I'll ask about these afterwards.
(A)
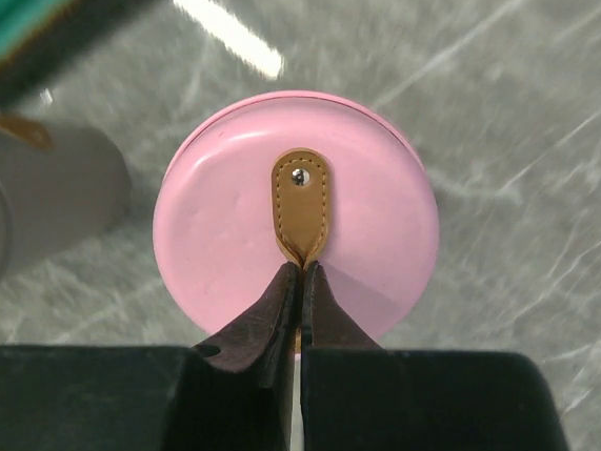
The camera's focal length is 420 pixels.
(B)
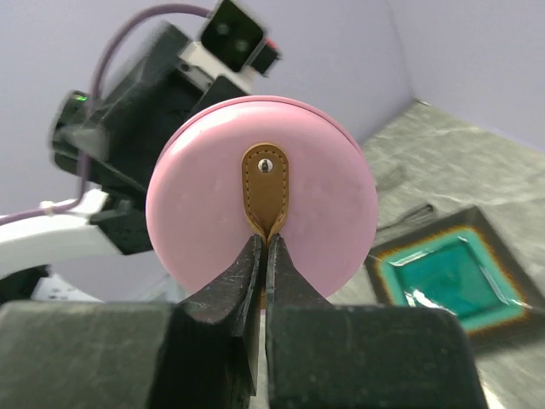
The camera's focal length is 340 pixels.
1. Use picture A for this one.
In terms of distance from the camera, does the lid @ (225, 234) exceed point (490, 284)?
no
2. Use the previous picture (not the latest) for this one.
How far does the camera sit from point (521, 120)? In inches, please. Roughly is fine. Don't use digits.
thirteen inches
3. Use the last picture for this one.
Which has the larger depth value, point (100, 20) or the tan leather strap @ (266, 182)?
point (100, 20)
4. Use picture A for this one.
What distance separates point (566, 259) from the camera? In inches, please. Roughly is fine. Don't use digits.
fourteen inches
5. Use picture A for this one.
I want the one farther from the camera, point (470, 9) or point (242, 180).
point (470, 9)
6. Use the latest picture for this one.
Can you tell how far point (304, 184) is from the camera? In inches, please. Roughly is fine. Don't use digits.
five inches
